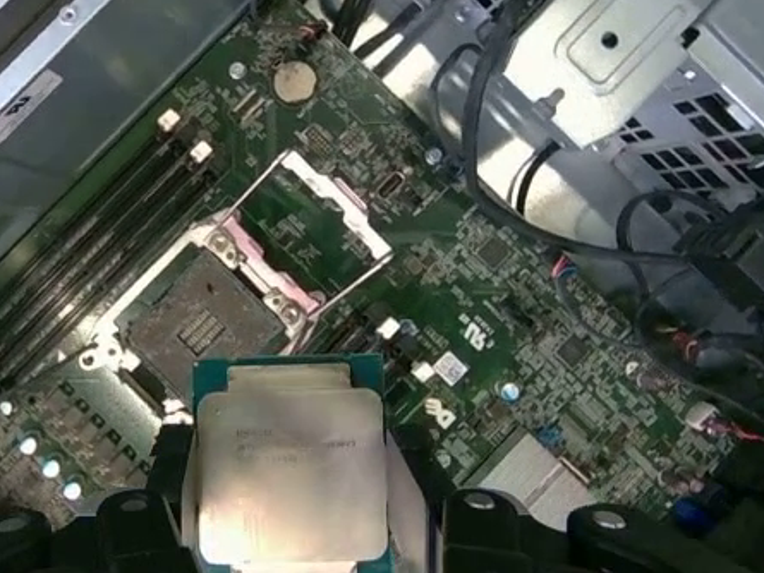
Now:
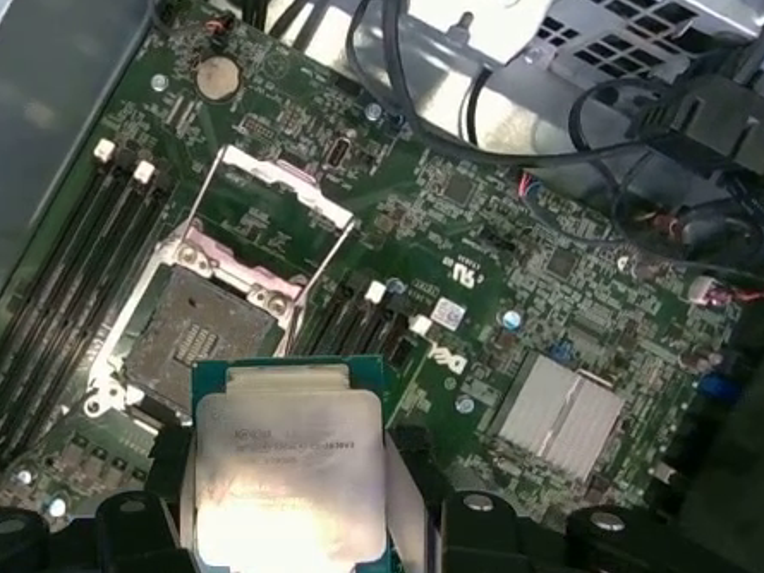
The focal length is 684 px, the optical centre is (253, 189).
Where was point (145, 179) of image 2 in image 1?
[200, 158]
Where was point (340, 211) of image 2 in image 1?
[381, 243]
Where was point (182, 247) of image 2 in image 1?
[216, 234]
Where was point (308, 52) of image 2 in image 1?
[385, 80]
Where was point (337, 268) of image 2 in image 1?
[356, 295]
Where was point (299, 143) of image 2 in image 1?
[354, 165]
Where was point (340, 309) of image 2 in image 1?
[349, 335]
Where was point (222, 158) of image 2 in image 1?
[282, 160]
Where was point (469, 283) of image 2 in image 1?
[478, 346]
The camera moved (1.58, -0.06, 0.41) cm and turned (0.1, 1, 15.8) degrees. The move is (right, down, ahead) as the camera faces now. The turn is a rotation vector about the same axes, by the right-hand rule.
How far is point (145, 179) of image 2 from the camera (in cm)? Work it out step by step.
Match in image 1: (200, 158)
Lens distortion: small
With the camera's turn undone = (200, 158) rotated by (-0.1, -1, -15.8) degrees = (182, 176)
Shift in x = 182 − 145 = 37 px
Pixels from centre = 182 − 253 = -71 px
Depth = (focal length × move right − pixels from centre × move ahead) ÷ shift = (684 × 1.58 − (-71) × 0.41) ÷ 37 = (1080.72 − (-29.11)) ÷ 37 = 1109.83 ÷ 37 = 30.0 cm
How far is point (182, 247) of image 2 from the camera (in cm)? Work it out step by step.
Match in image 1: (216, 234)
Lens distortion: small
With the camera's turn undone = (216, 234) rotated by (-0.1, -1, -15.8) degrees = (218, 245)
Shift in x = 218 − 182 = 36 px
Pixels from centre = 218 − 253 = -35 px
Depth = (focal length × move right − pixels from centre × move ahead) ÷ shift = (684 × 1.58 − (-35) × 0.41) ÷ 36 = (1080.72 − (-14.35)) ÷ 36 = 1095.07 ÷ 36 = 30.4 cm
